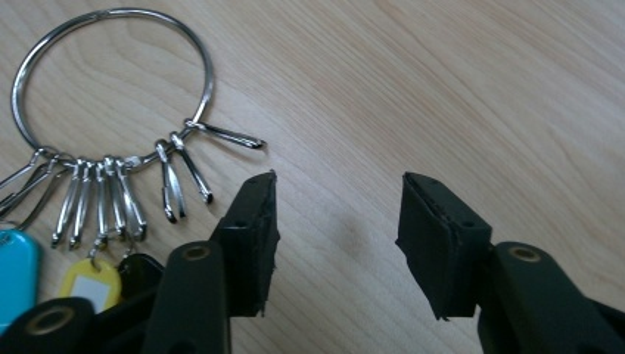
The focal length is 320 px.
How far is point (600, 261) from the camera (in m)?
0.149
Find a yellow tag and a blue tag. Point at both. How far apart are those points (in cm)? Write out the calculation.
Yellow tag: pixel (90, 283), depth ≈ 11.8 cm
Blue tag: pixel (18, 247), depth ≈ 12.4 cm
Difference in the image plane ≈ 3.4 cm
Depth difference = 12.4 - 11.8 = 0.6 cm
Total distance = sqrt(difference in the image plane^2 + depth difference^2) = sqrt(3.4^2 + 0.6^2) = 3.5 cm
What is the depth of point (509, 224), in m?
0.150
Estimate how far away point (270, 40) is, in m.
0.164
